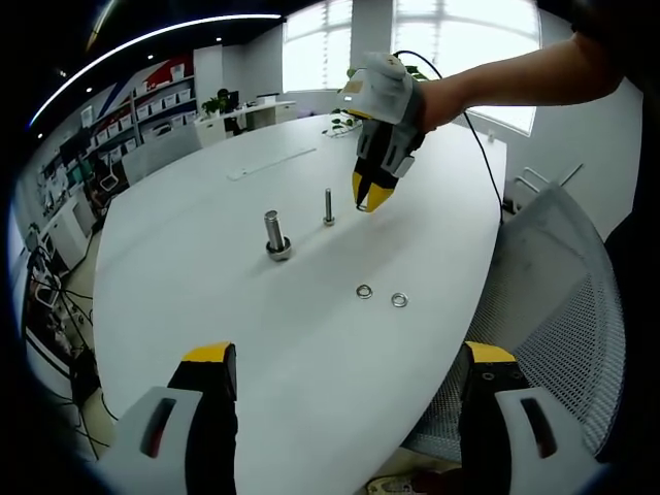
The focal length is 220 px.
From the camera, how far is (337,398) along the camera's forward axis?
0.530 feet

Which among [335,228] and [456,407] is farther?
[335,228]

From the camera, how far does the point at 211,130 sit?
71.77 inches

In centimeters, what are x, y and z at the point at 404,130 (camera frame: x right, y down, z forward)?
(6.8, -13.3, 20.4)

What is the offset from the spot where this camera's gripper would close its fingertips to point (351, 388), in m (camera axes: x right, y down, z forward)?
(0.005, 0.063, 0.053)

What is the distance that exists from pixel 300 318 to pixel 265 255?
0.376 feet

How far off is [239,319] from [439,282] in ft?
0.810

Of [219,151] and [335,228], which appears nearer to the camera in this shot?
[335,228]

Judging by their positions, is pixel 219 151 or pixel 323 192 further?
pixel 219 151

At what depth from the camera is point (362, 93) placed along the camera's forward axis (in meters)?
0.164

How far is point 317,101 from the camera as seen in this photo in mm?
3024

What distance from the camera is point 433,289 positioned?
253 millimetres

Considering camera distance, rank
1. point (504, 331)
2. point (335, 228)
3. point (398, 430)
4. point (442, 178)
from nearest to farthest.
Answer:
1. point (398, 430)
2. point (504, 331)
3. point (335, 228)
4. point (442, 178)

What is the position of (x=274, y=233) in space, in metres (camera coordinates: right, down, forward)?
(-0.083, -0.024, 0.260)

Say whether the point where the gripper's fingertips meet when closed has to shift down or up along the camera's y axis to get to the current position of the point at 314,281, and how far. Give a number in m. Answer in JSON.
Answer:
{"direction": "up", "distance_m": 0.024}

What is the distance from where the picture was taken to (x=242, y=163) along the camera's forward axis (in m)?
0.576

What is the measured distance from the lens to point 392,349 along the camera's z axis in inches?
7.79

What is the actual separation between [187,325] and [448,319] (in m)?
0.307

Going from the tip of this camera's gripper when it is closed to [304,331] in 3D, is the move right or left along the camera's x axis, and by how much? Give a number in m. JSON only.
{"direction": "left", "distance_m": 0.042}

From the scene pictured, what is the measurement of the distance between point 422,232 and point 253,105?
12.289ft

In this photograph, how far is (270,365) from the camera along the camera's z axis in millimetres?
181

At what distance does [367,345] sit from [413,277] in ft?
0.360

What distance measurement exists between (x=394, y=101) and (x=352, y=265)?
200mm

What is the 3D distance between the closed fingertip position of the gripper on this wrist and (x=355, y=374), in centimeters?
8.4

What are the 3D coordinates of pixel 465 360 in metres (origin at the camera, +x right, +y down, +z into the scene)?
(0.062, 0.054, 0.088)

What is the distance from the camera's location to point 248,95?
3625mm

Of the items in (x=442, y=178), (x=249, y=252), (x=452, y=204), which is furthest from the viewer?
(x=442, y=178)
